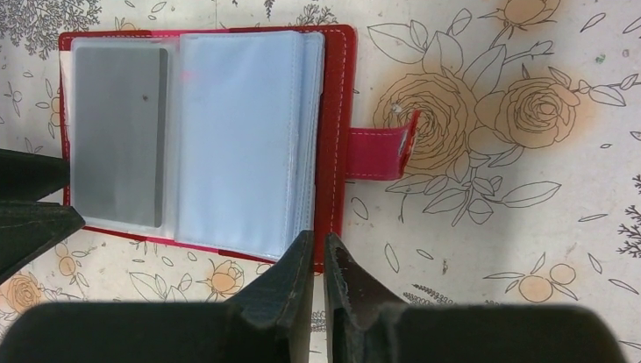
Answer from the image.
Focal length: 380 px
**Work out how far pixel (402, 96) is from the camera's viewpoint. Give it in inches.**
Depth: 6in.

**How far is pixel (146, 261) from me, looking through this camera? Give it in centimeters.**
20cm or so.

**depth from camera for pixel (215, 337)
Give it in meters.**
Approximately 0.04m.

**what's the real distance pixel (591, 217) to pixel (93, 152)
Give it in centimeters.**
I'd say 22cm.

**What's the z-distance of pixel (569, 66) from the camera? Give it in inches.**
Roughly 5in.

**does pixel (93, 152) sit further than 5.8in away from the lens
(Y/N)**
Y

